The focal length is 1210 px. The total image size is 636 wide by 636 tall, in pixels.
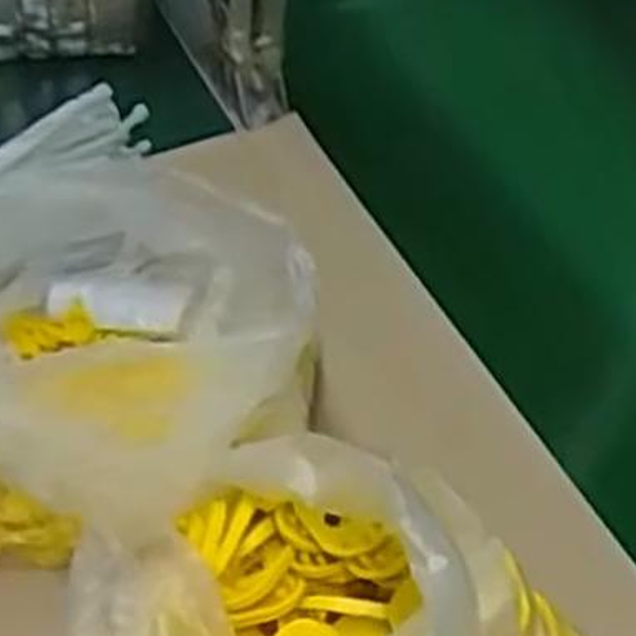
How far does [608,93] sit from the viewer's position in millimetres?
1215

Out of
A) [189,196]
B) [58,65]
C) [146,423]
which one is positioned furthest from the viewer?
[58,65]

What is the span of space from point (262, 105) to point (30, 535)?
0.428 m

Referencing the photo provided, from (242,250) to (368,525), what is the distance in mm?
167

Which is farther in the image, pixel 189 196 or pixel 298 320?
pixel 189 196

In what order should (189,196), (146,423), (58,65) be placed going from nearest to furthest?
(146,423) < (189,196) < (58,65)

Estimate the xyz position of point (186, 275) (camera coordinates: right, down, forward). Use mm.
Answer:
(-71, -22, 662)

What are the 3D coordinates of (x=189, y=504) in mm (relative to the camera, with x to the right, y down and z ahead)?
(-60, 87, 559)

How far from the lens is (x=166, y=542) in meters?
0.535

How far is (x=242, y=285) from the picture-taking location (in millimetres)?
606

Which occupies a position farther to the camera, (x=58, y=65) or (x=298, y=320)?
(x=58, y=65)

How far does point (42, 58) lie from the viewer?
34.88 inches

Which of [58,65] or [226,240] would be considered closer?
[226,240]

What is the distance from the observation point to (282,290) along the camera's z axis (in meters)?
0.578

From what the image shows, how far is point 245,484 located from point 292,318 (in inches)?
3.07

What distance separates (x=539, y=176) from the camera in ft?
4.204

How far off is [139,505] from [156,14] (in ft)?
1.573

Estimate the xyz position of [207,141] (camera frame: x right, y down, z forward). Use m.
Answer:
(-0.072, -0.114, 0.806)

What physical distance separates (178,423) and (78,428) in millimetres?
44

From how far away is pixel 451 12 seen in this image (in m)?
1.194

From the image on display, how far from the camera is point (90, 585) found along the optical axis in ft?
1.622

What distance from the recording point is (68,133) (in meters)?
0.752
